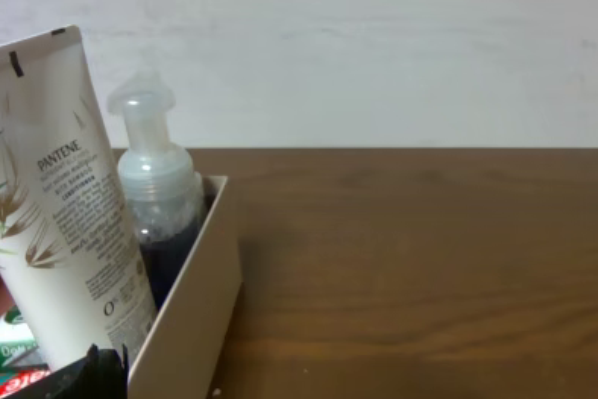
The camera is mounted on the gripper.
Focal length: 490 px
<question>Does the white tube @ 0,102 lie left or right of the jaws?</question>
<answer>To bring the tool in line with the white tube @ 0,102, nudge it left.</answer>
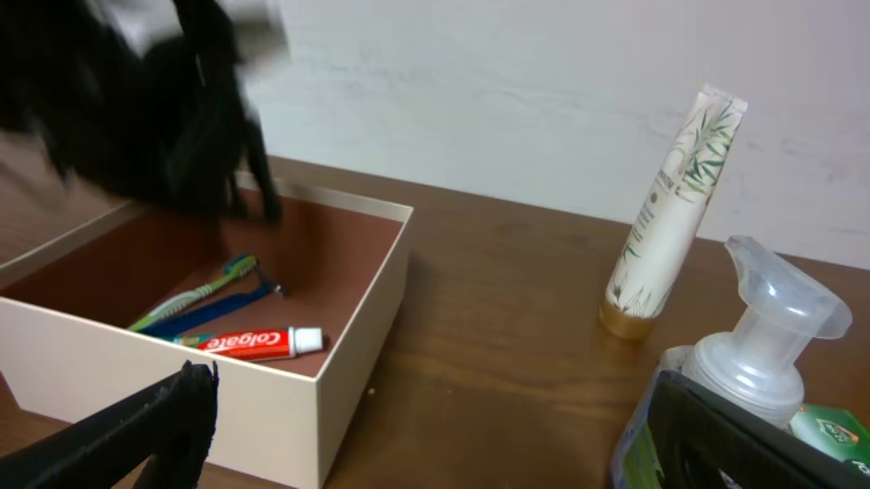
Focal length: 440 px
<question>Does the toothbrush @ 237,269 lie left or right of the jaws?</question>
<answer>To bring the tool in line with the toothbrush @ 237,269, nudge it left.</answer>
